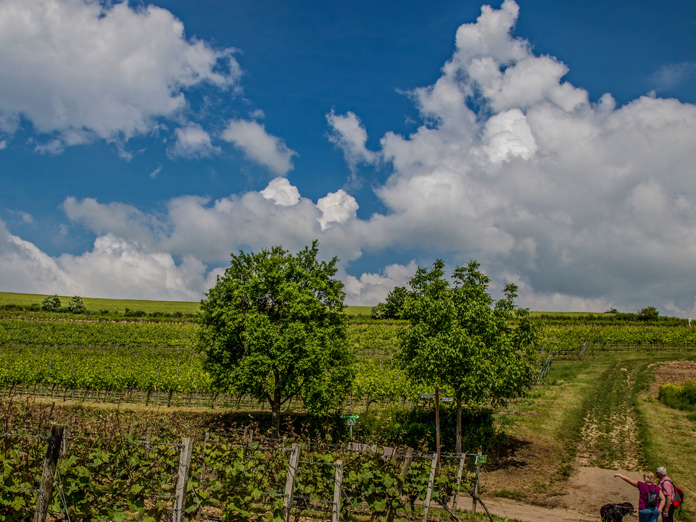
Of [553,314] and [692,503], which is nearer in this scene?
[692,503]

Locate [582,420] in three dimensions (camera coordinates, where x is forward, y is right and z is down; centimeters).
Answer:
(2672, 1130, 782)

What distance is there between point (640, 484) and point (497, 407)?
15932 mm

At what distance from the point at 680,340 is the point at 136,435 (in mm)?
56611

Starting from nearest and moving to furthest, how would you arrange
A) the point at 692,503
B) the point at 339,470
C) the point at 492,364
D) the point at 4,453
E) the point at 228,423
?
the point at 4,453, the point at 339,470, the point at 692,503, the point at 492,364, the point at 228,423

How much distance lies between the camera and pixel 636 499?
716 inches

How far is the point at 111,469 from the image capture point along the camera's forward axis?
324 inches

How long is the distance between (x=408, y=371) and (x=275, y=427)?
22.4 ft

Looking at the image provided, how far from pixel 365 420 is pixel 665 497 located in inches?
630

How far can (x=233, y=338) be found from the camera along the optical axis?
23.5 meters

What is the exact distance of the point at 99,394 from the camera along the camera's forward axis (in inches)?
1255

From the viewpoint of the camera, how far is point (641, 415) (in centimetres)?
2784

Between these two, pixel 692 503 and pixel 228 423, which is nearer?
pixel 692 503

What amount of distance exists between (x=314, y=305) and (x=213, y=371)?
5.48 meters

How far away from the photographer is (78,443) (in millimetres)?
11801

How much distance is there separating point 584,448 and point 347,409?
12.0 metres

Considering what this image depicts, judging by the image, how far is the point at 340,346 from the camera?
23687 millimetres

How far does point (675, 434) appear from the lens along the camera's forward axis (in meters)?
24.7

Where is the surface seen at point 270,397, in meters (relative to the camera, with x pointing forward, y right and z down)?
(23.81, -3.55, 6.26)

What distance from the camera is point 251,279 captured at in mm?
24112

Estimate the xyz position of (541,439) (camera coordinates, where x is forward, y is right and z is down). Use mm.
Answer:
(23791, 8387, 7882)

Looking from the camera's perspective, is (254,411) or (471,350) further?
(254,411)

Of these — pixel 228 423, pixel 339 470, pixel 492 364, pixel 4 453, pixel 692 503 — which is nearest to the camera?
pixel 4 453
